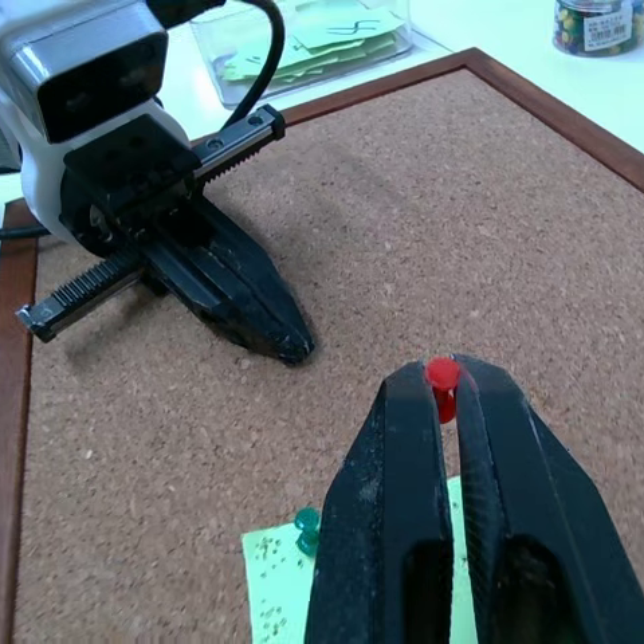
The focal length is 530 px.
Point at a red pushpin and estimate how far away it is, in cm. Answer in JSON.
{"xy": [440, 376], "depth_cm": 9.3}
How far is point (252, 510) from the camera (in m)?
0.16
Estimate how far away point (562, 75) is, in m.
0.33
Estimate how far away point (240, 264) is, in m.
0.19
